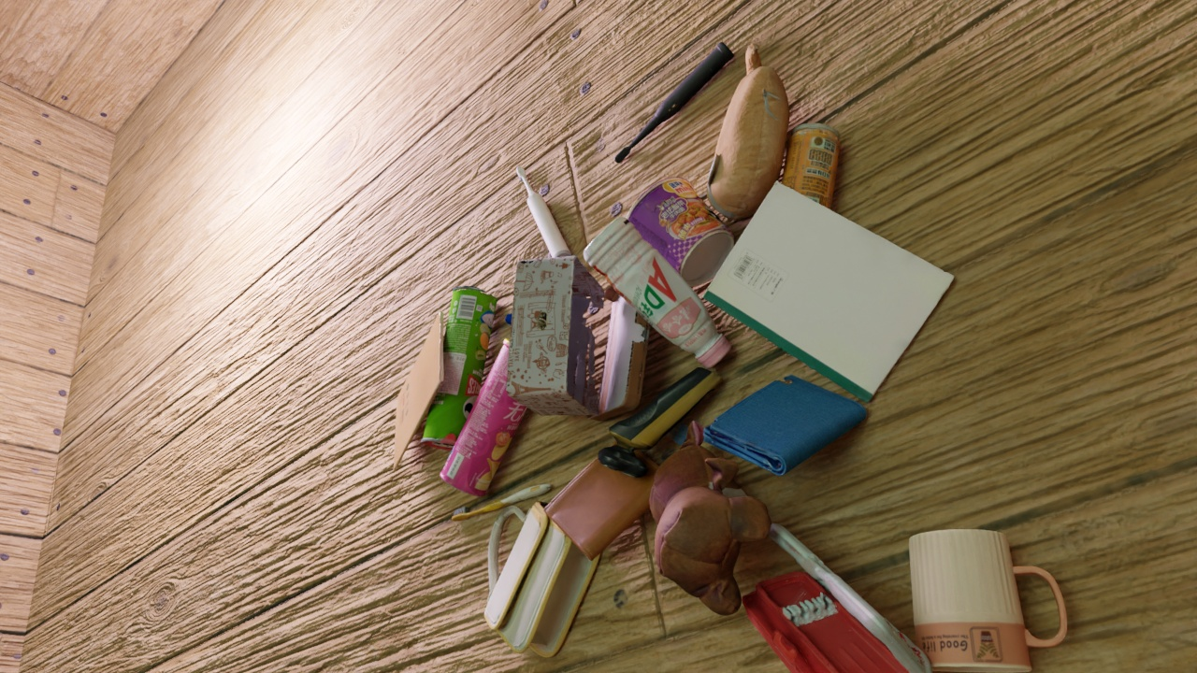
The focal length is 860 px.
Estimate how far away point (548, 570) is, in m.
1.035
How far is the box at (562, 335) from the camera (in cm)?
105.0
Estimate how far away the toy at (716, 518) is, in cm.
86.4
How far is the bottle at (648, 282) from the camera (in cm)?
97.8
